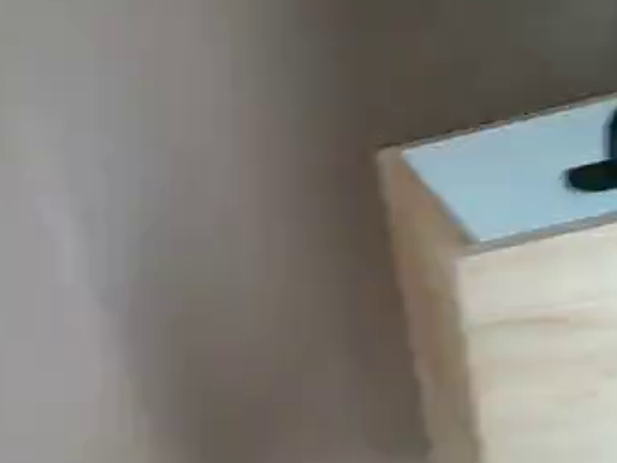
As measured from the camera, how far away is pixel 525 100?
0.482 metres

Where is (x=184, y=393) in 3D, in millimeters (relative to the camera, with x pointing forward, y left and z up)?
(534, 95, -124)

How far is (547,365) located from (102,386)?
1.118 ft

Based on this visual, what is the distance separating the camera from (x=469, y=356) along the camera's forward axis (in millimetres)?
311

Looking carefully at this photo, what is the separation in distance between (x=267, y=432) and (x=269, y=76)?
0.268 m

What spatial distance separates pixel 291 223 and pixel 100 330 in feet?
0.527

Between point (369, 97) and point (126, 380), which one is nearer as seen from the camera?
point (369, 97)

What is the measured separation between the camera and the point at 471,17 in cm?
46.3

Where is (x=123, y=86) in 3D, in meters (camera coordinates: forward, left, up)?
(0.459, 0.119, 0.092)

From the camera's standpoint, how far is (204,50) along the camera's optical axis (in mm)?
456

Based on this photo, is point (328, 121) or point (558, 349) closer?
point (558, 349)

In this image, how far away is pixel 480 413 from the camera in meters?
0.320

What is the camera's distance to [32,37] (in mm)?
445

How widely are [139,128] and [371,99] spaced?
0.151 meters

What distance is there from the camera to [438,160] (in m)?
0.433

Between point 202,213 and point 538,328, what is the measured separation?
0.832ft

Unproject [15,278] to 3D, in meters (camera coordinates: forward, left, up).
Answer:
(0.495, 0.208, -0.033)

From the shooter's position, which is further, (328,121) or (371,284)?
(371,284)

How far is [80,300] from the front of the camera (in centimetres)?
50.4

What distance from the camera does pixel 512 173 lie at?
0.379m

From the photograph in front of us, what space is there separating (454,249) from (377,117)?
7.50 inches

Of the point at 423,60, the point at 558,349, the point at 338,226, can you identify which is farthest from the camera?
the point at 338,226

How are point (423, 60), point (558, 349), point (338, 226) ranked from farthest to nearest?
point (338, 226), point (423, 60), point (558, 349)
